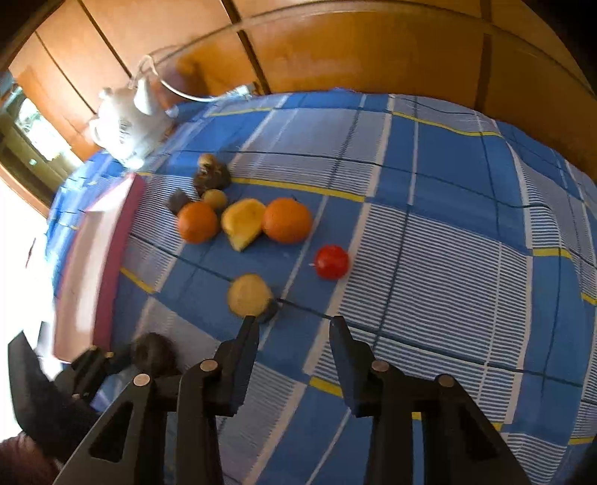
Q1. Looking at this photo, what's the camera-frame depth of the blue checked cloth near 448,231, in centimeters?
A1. 15.8 cm

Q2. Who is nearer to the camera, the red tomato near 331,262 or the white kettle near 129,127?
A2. The red tomato

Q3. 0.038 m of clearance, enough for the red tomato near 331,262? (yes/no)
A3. Yes

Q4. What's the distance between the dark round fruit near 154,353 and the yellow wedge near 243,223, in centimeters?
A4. 13.5 cm

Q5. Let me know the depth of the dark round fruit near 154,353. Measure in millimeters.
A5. 154 mm

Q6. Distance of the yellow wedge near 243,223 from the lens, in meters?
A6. 0.184 m

